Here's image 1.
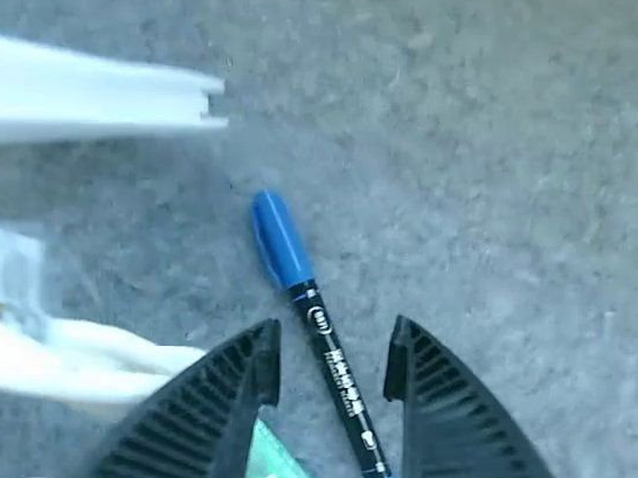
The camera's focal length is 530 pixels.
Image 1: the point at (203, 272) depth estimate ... 210mm
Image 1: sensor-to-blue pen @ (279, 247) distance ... 204mm
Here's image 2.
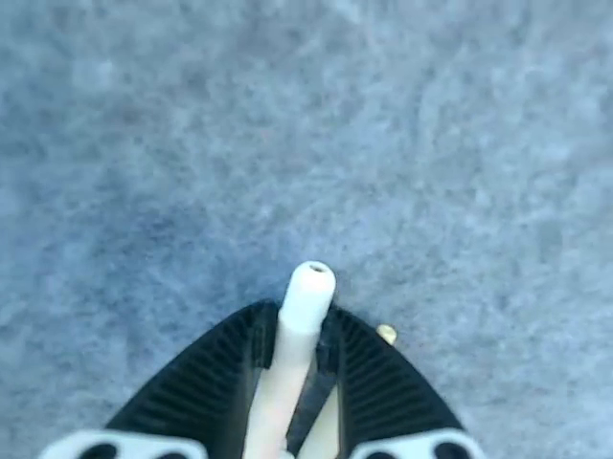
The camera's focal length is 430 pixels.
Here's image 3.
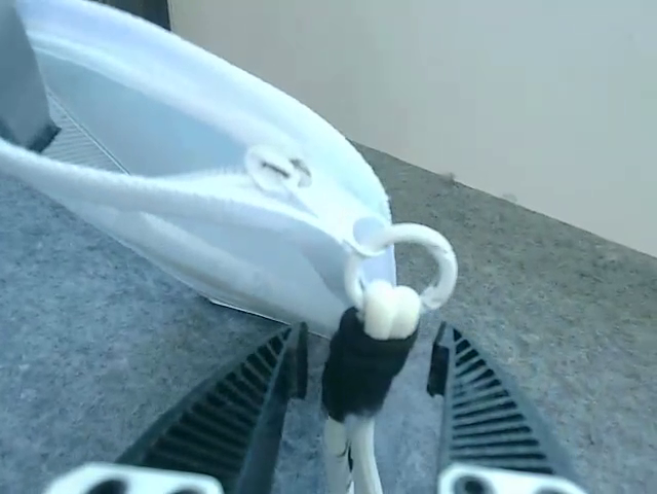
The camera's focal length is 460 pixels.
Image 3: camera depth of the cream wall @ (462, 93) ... 419mm
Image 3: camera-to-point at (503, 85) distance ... 393mm
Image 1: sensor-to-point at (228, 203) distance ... 217mm
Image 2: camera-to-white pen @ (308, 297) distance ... 120mm
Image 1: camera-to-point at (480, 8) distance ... 235mm
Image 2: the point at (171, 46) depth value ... 99mm
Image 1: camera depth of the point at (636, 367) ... 196mm
